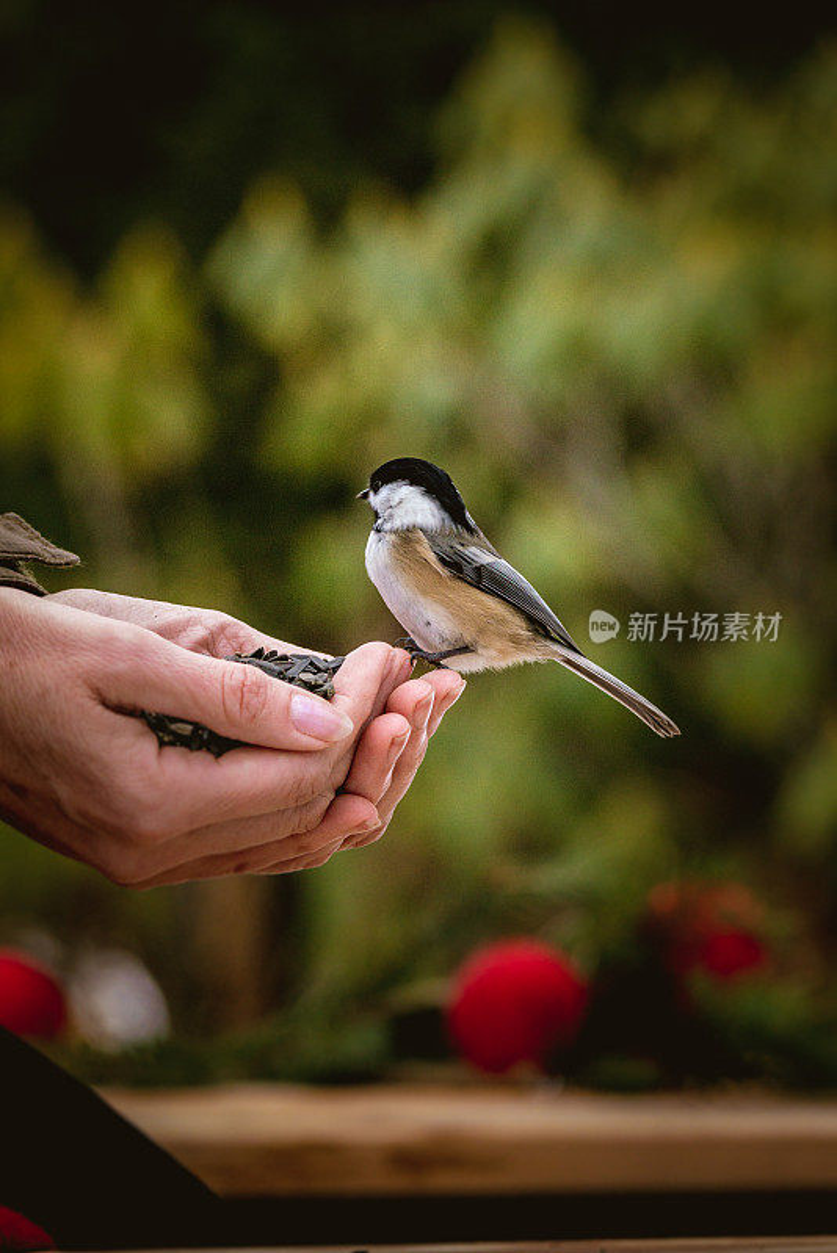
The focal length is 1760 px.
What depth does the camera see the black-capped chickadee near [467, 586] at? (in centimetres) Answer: About 54.0 cm.
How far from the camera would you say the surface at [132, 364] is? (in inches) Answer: Maybe 29.7 in.
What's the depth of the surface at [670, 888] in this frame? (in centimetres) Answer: About 69.8 cm from the camera.
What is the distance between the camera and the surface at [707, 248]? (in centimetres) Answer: Somewhere near 76.3 cm.
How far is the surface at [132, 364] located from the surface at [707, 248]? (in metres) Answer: 0.253 m or so.
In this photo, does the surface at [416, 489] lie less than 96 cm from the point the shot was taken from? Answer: Yes
